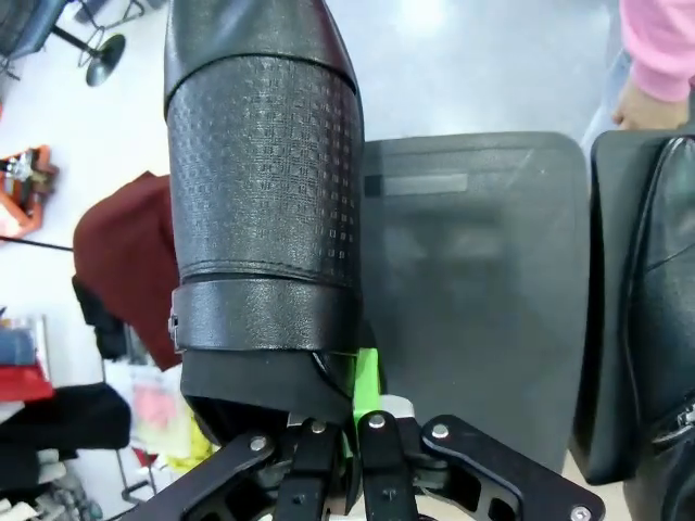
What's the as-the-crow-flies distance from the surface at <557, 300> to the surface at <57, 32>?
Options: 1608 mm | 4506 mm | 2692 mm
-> 2692 mm
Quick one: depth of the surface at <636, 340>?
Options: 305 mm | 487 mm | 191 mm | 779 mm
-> 191 mm
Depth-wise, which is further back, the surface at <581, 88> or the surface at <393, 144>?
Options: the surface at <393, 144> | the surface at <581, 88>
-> the surface at <581, 88>
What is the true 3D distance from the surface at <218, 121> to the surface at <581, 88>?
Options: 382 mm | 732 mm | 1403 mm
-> 1403 mm
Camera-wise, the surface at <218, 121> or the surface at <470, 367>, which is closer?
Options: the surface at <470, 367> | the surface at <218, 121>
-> the surface at <218, 121>
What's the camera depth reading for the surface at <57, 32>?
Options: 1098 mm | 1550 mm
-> 1550 mm
